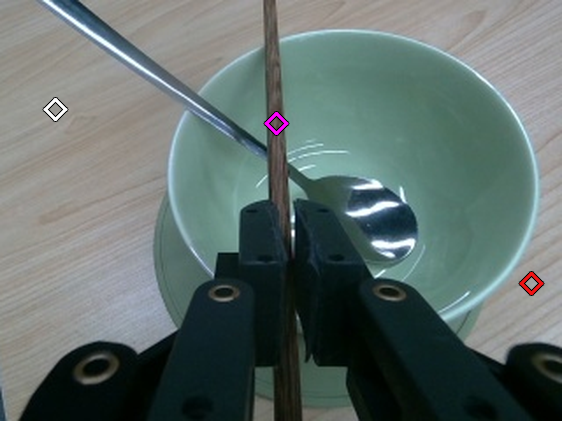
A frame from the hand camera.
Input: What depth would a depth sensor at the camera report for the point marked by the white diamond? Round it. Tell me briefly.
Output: It's roughly 24 centimeters from the lens.
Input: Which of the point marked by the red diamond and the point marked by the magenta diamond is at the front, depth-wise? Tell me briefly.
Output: It looks like the point marked by the magenta diamond is nearer.
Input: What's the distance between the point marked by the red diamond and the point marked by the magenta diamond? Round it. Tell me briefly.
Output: I get 14 centimeters.
